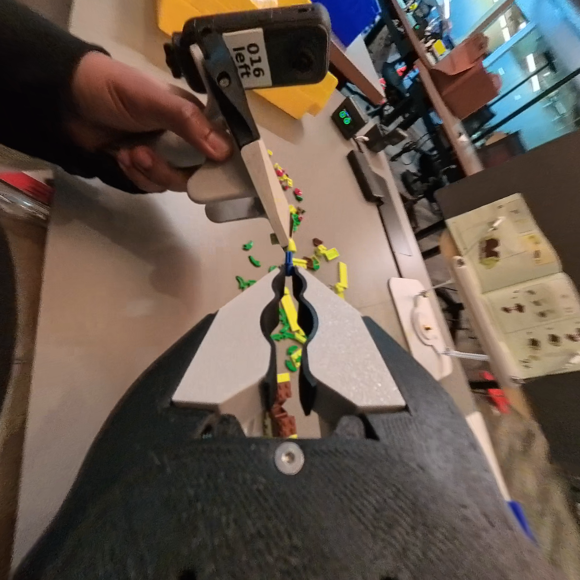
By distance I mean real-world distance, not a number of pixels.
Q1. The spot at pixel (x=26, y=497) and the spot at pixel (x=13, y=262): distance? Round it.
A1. 15 cm.

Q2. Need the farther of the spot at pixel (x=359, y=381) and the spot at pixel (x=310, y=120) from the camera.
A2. The spot at pixel (x=310, y=120).

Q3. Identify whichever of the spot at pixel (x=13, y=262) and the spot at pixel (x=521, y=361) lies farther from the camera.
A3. The spot at pixel (x=521, y=361).

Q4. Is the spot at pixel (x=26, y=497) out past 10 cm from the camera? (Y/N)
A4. Y.

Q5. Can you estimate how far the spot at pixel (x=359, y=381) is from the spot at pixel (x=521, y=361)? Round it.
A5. 45 cm.

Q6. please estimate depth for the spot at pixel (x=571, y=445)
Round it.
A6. 34 cm.

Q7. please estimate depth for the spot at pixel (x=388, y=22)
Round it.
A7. 205 cm.

